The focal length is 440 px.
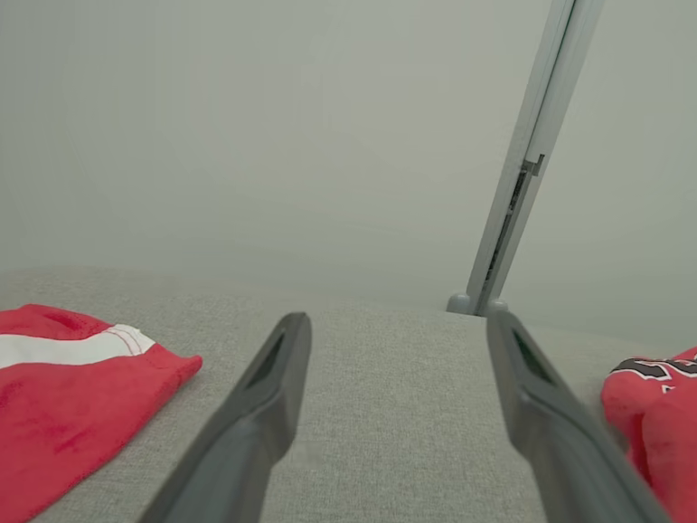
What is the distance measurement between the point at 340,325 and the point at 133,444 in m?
0.19

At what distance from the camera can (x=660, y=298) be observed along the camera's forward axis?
30.36 inches

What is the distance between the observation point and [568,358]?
391 millimetres

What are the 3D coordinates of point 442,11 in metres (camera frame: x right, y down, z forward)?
(0.133, -0.351, 0.629)

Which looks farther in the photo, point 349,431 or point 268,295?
point 268,295

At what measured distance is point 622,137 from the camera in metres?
0.67

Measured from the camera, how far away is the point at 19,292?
15.60 inches

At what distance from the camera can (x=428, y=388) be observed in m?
0.32

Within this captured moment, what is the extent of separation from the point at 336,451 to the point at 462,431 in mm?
84

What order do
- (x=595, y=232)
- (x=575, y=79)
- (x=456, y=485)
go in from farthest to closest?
(x=595, y=232) → (x=575, y=79) → (x=456, y=485)

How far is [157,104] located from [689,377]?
28.97 inches

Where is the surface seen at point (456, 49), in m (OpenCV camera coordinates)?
(0.158, -0.308, 0.646)

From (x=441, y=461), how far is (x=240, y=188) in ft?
1.93

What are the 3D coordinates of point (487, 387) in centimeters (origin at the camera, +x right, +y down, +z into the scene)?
(10.7, 9.7, 32.4)

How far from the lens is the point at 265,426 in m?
0.08

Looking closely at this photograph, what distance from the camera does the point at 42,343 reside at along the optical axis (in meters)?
0.29

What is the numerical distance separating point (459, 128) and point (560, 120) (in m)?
0.16

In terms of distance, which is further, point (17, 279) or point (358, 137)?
point (358, 137)

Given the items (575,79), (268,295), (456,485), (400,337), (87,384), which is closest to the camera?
(456,485)

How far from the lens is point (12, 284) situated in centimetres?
40.9

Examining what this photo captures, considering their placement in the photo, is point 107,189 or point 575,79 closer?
point 575,79

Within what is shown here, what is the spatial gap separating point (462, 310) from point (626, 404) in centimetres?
54.6

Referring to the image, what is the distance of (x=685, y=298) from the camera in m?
0.77
